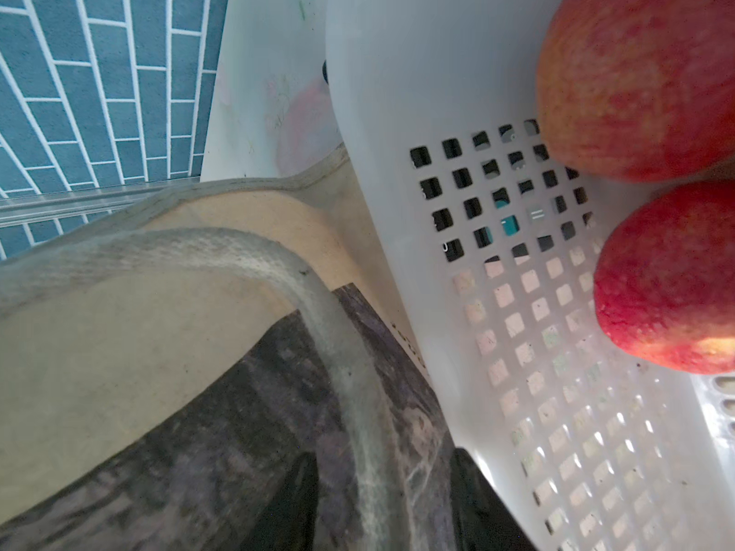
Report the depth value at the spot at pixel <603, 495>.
~109 mm
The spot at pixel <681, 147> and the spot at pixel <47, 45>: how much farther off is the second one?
~299 mm
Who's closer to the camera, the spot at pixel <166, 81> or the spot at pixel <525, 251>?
The spot at pixel <525, 251>
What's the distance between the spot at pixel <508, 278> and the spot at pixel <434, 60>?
~73 mm
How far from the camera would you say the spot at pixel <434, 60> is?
~104 mm
